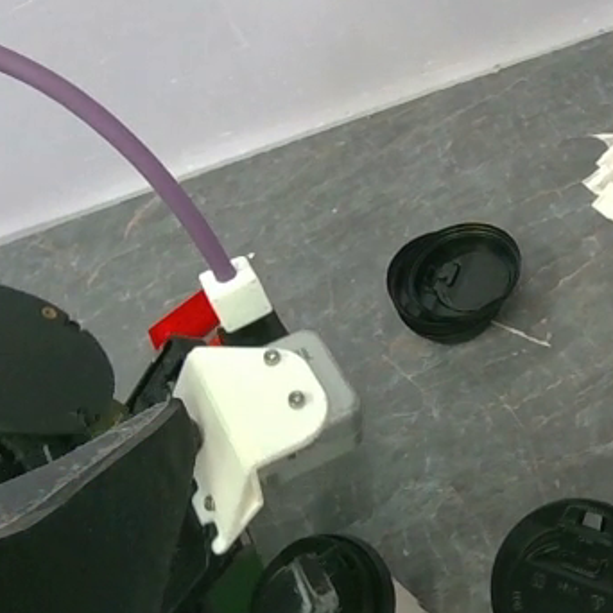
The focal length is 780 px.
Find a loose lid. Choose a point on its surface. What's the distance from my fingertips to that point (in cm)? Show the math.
Where the fingertips would meet: at (409, 418), depth ≈ 15.0 cm
Loose lid: at (454, 280), depth ≈ 61.0 cm
Ahead = object depth - fingertip depth = 61.0 - 15.0 = 46.0 cm
Right of the fingertips ≈ 3.1 cm
Down from the fingertips ≈ -5.6 cm
Distance = √(ahead² + right² + down²) = √(46.0² + 3.1² + (-5.6)²) = 46.4 cm
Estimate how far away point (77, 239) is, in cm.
93.5
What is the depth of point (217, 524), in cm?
27.2
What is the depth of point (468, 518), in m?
0.55
